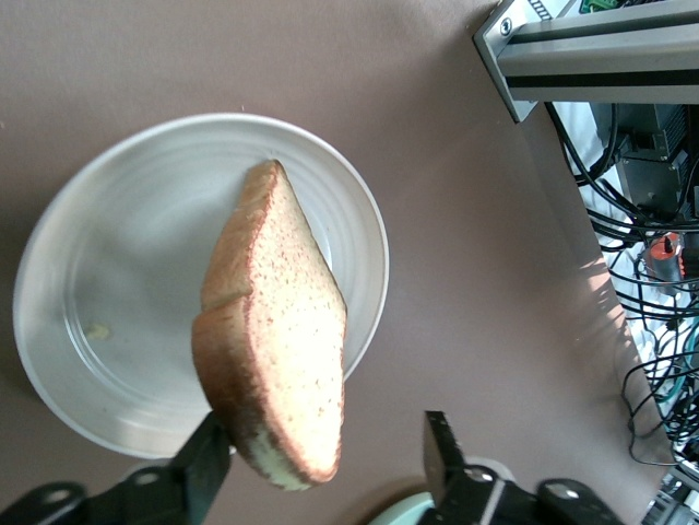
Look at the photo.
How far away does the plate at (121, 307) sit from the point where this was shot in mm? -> 224 millimetres
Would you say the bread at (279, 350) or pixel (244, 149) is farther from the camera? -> Pixel (244, 149)
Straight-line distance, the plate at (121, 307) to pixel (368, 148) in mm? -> 181 millimetres
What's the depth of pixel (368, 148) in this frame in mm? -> 289 millimetres
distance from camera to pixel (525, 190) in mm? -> 397 millimetres
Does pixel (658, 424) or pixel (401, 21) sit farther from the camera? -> Pixel (658, 424)
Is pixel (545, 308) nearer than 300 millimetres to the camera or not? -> No
